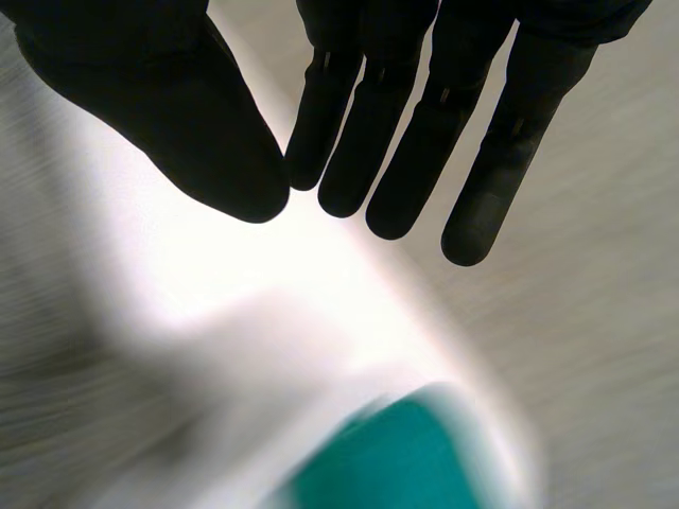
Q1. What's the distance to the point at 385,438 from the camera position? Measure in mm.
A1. Around 321 mm

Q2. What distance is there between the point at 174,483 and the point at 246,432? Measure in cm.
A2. Around 5.9 cm

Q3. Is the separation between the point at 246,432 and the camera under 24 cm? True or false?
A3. False

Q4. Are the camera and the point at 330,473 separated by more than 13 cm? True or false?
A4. True

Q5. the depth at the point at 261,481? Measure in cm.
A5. Around 29.5 cm

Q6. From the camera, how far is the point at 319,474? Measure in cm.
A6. Around 27.7 cm

